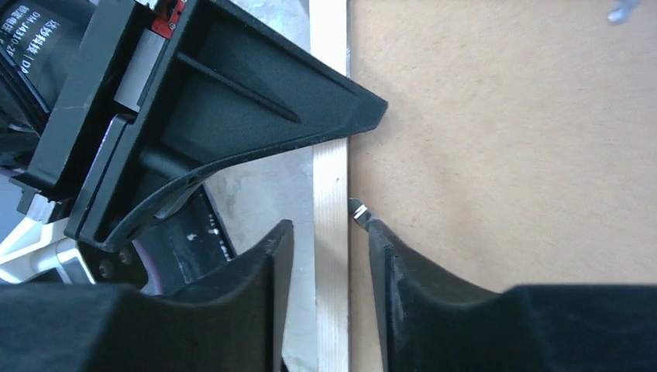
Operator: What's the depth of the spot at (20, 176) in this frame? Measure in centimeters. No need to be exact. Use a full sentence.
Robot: Along the camera's viewing axis, the spot at (20, 176) is 11 cm out.
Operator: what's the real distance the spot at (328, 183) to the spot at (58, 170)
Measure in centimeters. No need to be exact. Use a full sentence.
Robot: The 3D distance between the spot at (328, 183) and the spot at (58, 170) comes to 10 cm.
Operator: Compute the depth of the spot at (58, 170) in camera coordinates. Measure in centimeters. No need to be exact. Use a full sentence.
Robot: In this image, the depth of the spot at (58, 170) is roughly 11 cm.
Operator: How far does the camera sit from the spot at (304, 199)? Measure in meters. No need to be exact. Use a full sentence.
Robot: From where the picture was taken, the spot at (304, 199) is about 0.32 m away.
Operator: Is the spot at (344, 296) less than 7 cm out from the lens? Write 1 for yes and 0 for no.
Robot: 0
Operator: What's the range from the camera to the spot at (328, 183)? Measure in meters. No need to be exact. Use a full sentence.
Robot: The camera is separated from the spot at (328, 183) by 0.15 m.
